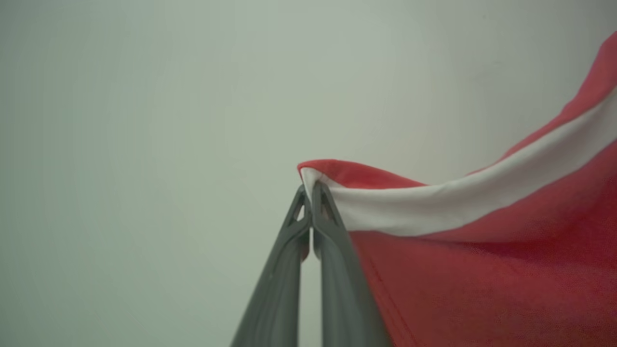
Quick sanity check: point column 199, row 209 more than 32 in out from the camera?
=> Nope
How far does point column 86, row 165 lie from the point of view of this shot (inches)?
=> 16.5 in
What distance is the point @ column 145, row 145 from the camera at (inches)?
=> 17.1 in
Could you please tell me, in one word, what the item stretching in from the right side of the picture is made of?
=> Fabric
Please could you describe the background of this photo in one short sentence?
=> The background is a plain, pale greenish-grey surface.
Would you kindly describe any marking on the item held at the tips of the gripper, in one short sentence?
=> It has a broad white stripe running across red.
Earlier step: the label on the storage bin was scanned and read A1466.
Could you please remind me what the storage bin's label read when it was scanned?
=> It read A1466.
